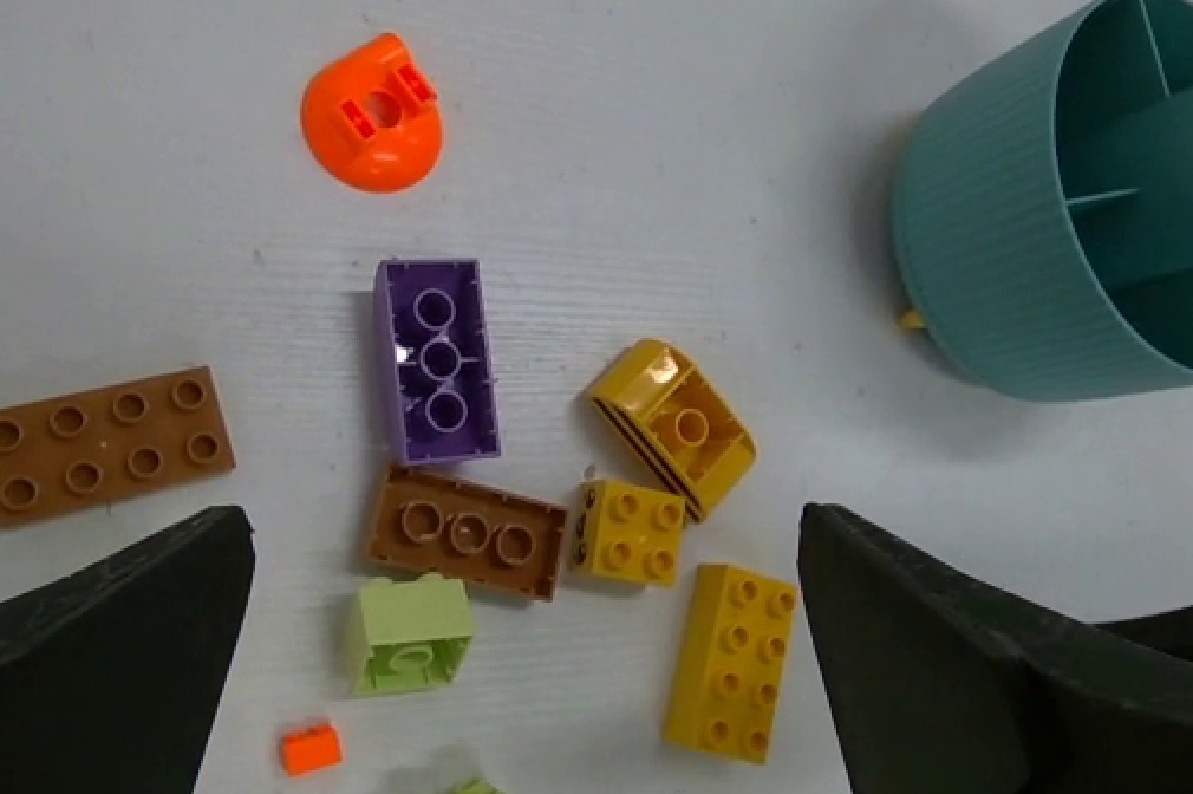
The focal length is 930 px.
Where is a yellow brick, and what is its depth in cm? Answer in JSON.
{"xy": [728, 677], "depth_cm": 31.6}
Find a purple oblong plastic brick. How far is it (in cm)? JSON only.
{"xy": [431, 306], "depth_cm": 29.6}
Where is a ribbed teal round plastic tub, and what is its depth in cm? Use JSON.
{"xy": [1097, 204], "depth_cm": 33.6}
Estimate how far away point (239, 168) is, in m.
0.291
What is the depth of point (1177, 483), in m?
0.457
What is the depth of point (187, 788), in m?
0.127
